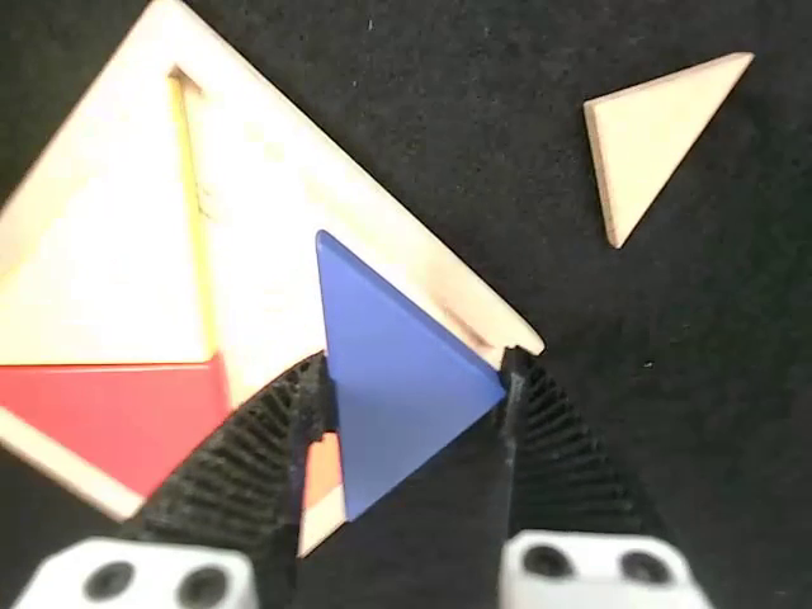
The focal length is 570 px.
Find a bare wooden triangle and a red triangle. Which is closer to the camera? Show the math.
Bare wooden triangle: pixel (660, 127), depth: about 12.9 cm
Red triangle: pixel (116, 406), depth: about 15.6 cm
Comparison: 12.9 < 15.6
Closer: bare wooden triangle
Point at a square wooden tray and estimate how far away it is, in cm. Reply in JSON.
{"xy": [282, 142], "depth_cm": 13.4}
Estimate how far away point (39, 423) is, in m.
0.16
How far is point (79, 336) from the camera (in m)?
0.15
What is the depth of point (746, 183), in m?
0.14
